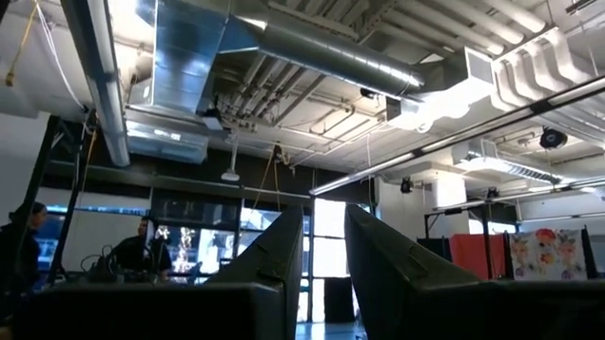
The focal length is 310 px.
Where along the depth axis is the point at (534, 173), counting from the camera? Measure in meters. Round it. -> Approximately 4.55 m.
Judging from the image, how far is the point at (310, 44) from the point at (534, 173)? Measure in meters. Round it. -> The distance is about 4.19 m.
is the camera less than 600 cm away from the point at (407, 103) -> Yes.
